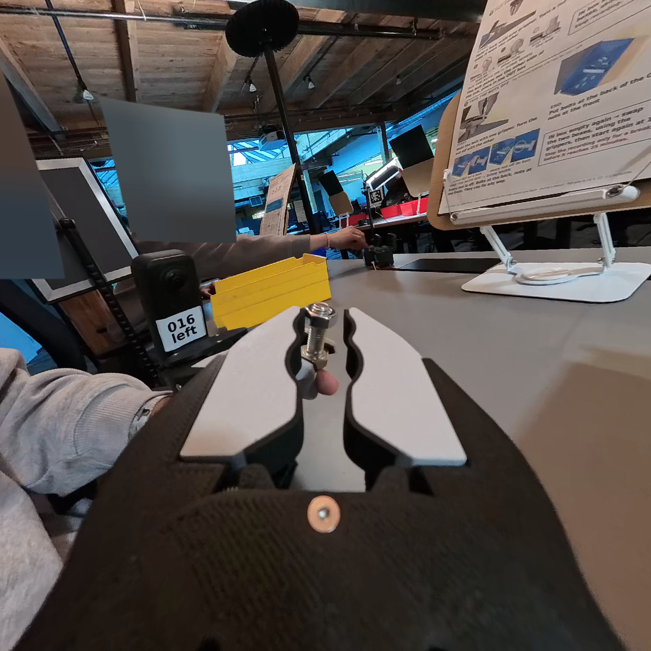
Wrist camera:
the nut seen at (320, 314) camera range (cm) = 14.7
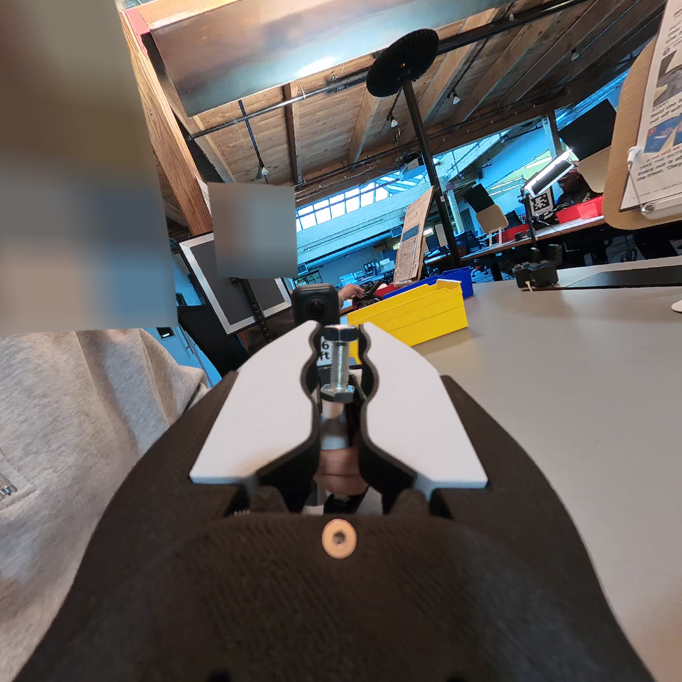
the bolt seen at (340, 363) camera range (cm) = 14.1
